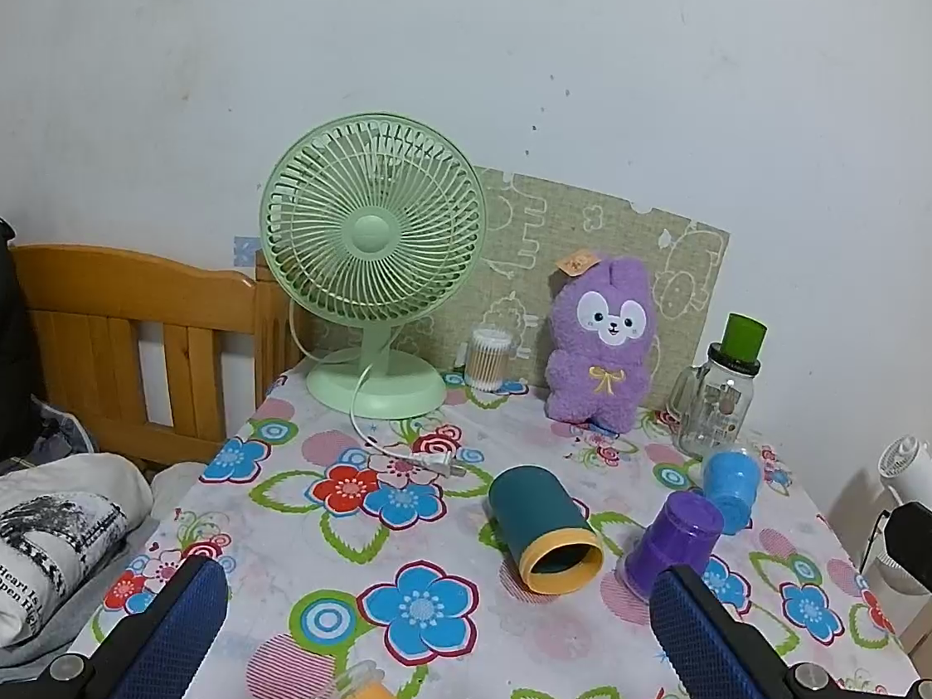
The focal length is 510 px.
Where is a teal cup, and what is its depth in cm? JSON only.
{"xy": [542, 527], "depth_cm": 35.8}
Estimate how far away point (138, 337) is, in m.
0.73
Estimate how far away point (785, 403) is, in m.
0.69
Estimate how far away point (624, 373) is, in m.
0.60
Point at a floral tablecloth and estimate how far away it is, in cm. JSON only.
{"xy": [479, 664], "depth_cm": 30.5}
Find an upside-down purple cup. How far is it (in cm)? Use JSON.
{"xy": [670, 543], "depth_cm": 34.9}
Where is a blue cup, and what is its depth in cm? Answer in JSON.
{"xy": [730, 487], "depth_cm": 45.0}
